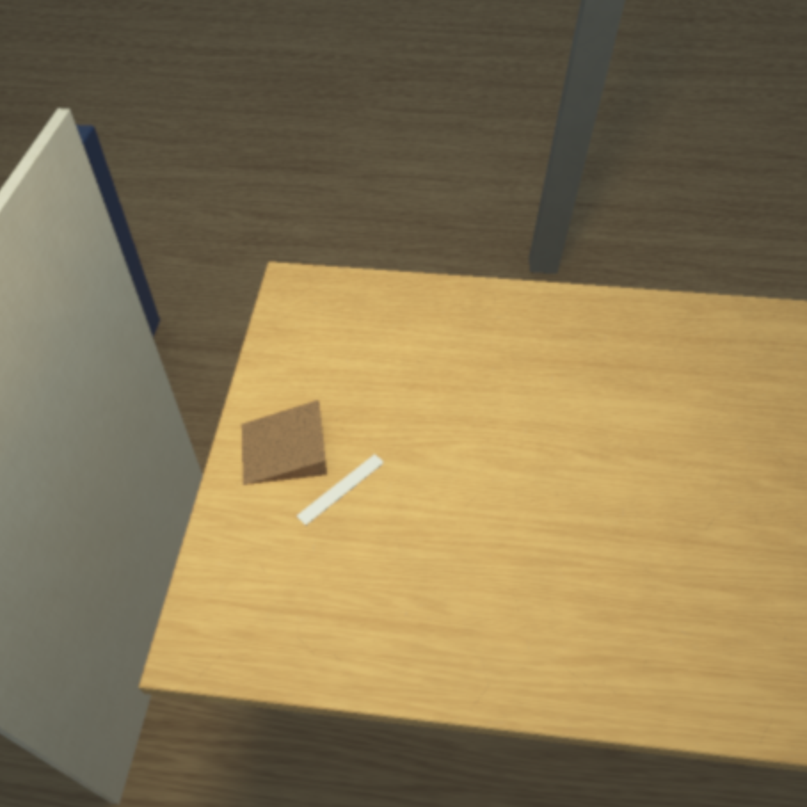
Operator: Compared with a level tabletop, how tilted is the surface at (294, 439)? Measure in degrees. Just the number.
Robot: 18
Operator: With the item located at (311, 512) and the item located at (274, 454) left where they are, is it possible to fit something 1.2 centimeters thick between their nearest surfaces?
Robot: yes
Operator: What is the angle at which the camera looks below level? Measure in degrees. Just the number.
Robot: 52
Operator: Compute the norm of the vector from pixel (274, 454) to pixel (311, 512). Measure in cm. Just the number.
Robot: 11.3
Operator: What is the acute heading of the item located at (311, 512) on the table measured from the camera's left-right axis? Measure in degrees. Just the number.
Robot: 44
